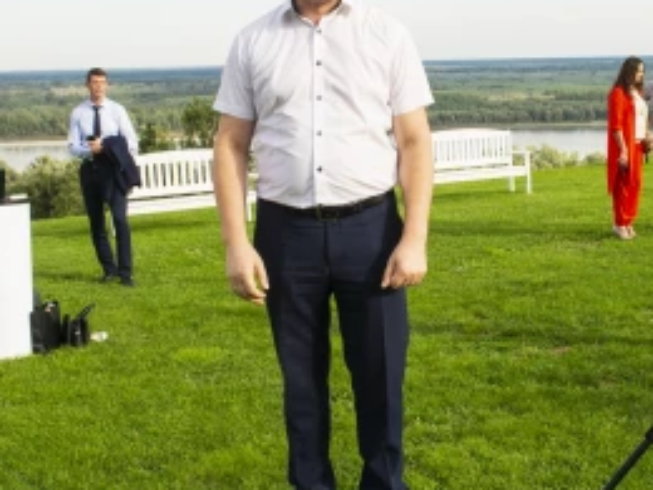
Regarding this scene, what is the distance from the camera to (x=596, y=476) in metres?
5.35

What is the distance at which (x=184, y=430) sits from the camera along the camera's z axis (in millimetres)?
6377

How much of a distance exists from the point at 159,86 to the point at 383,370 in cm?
6710

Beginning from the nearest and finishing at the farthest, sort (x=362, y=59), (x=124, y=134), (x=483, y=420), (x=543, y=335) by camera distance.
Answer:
(x=362, y=59), (x=483, y=420), (x=543, y=335), (x=124, y=134)

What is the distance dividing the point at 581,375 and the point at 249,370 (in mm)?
2270

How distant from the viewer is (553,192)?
18.3m

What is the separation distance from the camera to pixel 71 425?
6606mm

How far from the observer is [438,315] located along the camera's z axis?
29.9 feet

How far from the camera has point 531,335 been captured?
27.3ft

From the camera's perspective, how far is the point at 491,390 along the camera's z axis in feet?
22.5

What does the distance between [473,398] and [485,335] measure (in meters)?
1.72

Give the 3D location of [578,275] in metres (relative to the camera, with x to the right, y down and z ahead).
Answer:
(2.47, 0.29, 10.55)

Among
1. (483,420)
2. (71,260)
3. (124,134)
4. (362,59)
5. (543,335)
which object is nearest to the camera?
(362,59)

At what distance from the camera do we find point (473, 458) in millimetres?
5676

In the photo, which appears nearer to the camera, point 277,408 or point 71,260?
point 277,408

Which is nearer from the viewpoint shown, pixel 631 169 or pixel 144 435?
pixel 144 435

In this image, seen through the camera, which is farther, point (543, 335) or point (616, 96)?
point (616, 96)

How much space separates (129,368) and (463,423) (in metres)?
2.77

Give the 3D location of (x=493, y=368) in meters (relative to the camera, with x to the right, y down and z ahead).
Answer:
(1.14, 0.84, 7.40)

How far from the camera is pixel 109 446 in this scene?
6.19 metres

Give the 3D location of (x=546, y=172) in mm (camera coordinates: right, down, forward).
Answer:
(4821, -1597, 23667)

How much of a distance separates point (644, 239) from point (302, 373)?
30.8 feet

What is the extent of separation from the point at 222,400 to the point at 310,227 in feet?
11.1
